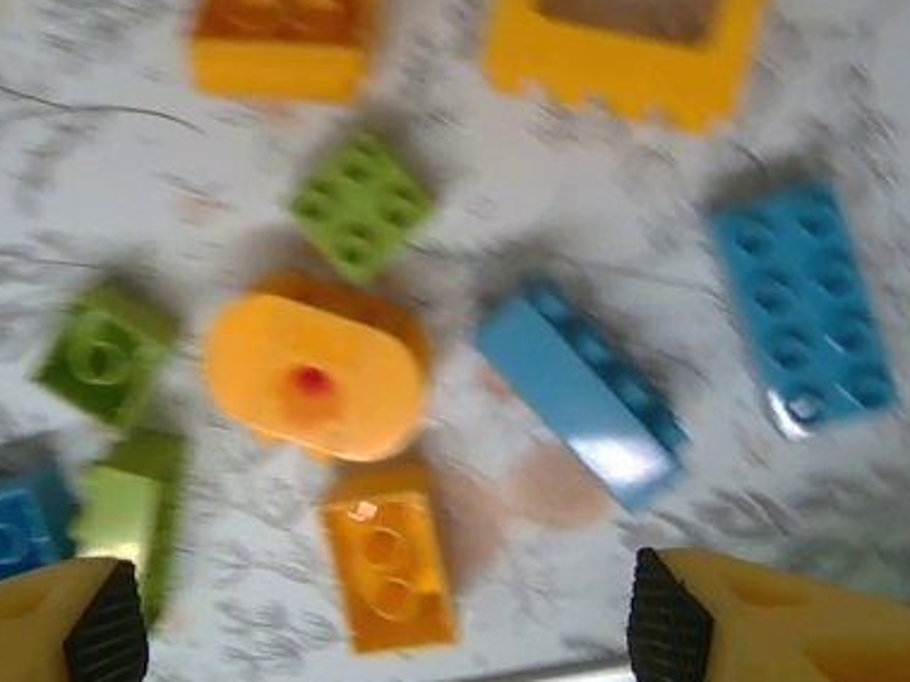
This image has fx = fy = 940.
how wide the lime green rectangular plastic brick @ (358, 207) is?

The lime green rectangular plastic brick @ (358, 207): about 3.3 centimetres.

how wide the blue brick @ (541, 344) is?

The blue brick @ (541, 344): about 2.8 centimetres.

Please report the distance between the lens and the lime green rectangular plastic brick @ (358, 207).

Maybe 25.8 centimetres.

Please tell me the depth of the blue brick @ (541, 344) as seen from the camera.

About 24.4 centimetres.

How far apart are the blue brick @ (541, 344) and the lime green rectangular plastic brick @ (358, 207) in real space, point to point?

About 6.1 centimetres, straight-line.

